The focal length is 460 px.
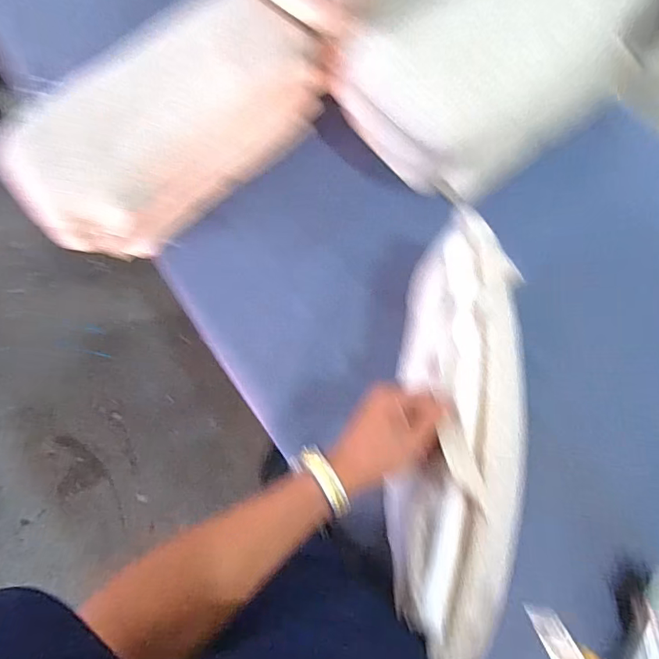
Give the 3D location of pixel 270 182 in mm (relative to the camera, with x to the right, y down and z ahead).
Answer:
(-91, -225, 693)

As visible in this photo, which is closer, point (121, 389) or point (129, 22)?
point (129, 22)

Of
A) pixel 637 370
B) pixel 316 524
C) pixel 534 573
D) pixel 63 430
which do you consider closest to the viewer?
pixel 316 524

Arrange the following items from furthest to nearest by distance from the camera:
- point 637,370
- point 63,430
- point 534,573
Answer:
point 63,430 → point 637,370 → point 534,573

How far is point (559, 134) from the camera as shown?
747mm

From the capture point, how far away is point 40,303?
57.43 inches

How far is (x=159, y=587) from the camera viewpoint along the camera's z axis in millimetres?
319

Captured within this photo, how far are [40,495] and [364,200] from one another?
4.158 feet

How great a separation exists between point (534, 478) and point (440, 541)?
33.3 centimetres

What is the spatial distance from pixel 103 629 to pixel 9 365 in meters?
1.435

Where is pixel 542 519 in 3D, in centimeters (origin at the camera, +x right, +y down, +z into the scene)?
(29.2, 26.0, 67.4)

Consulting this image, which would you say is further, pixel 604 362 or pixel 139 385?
pixel 139 385

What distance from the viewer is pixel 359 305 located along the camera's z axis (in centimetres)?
65.1

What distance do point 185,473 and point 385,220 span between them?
1020 mm

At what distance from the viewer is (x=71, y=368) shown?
1425mm

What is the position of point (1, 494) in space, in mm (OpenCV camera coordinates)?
(-954, 478, 1319)

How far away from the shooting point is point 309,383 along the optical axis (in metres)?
0.634

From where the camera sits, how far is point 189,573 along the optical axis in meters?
0.333

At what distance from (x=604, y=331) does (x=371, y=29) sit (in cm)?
55.5

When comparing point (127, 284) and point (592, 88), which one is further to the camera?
point (127, 284)

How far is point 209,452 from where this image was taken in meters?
1.383

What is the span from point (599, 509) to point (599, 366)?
206mm

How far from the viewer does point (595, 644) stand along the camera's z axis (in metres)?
0.579
